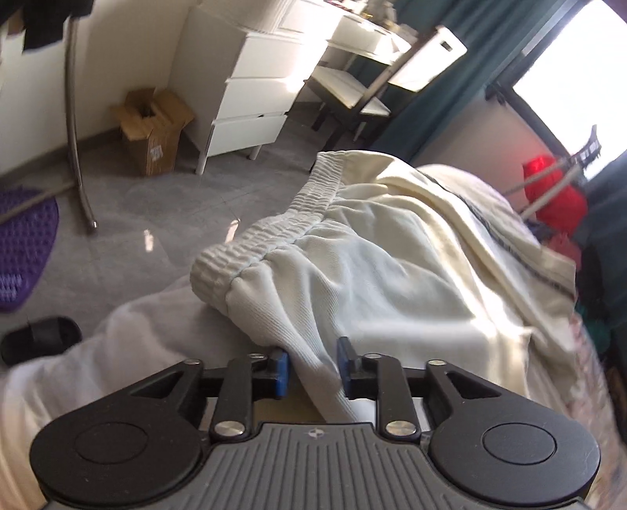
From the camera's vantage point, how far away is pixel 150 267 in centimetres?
79.9

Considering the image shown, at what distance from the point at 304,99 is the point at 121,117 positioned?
1.187m

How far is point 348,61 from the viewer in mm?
1438

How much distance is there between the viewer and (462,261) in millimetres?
326

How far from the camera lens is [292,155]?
1.393 meters

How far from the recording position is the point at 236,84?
76.2cm

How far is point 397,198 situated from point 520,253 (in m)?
0.327

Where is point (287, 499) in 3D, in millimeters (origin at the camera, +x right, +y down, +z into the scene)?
(-5, 40, 40)

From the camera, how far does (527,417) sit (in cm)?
5.4

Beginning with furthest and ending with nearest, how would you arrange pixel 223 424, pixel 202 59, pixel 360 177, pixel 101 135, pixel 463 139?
1. pixel 463 139
2. pixel 101 135
3. pixel 202 59
4. pixel 360 177
5. pixel 223 424

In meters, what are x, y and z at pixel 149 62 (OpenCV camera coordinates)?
(-0.632, -0.794, 0.755)

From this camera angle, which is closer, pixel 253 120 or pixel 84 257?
pixel 84 257

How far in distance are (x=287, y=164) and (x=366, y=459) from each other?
1.402m

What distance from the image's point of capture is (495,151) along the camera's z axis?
1.363 meters

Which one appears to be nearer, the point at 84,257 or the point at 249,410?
the point at 249,410

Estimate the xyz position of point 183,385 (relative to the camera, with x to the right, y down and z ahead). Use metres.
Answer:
(-0.039, 0.033, 0.075)

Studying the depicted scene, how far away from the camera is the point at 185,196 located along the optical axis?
3.227 feet

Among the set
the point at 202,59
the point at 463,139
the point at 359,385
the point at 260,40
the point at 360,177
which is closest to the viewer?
the point at 359,385

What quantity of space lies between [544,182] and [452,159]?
25.45 inches

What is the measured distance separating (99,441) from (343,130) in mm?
1314

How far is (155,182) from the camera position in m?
0.950

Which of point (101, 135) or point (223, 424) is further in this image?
point (101, 135)

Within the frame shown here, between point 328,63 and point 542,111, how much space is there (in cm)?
131.5
